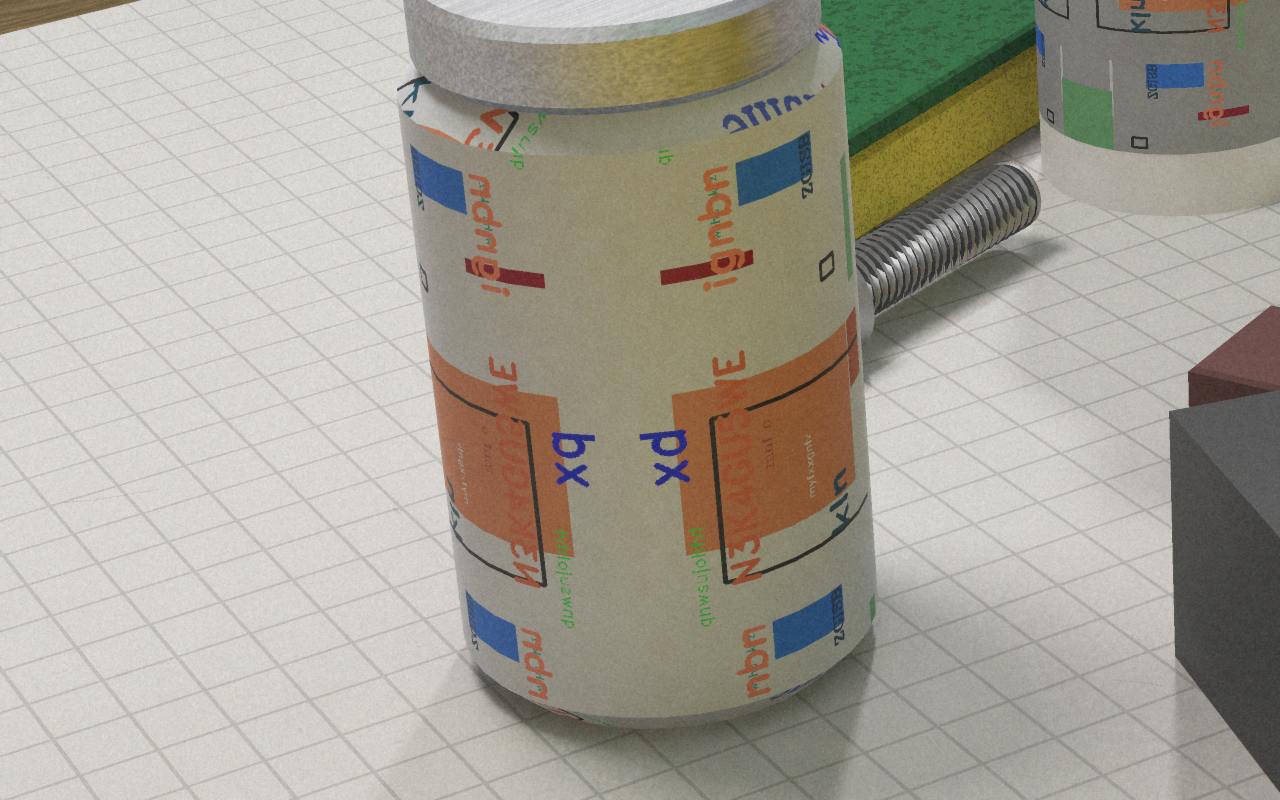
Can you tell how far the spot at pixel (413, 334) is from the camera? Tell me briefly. Estimated at 78.8 cm.
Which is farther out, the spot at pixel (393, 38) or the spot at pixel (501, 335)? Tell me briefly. The spot at pixel (393, 38).
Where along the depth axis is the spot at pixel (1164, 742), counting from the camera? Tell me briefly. Depth: 61.4 cm.
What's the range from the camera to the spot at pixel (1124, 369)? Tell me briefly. Around 74.3 cm.
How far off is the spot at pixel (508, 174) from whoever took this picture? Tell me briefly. Looks like 58.4 cm.
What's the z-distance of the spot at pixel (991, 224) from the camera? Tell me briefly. The camera is 78.1 cm from the spot at pixel (991, 224).
